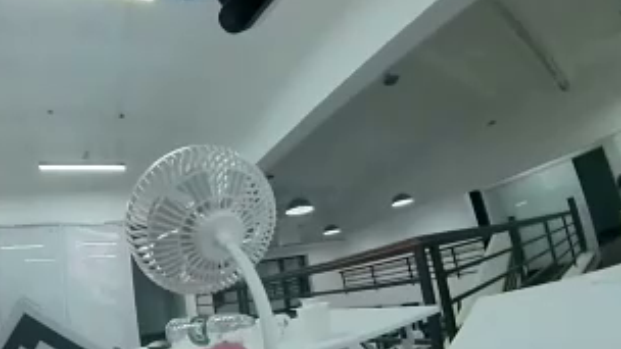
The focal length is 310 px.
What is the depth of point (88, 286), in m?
4.264
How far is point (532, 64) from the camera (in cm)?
379.0
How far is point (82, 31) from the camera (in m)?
2.548
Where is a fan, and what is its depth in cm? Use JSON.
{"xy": [203, 213], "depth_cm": 26.4}
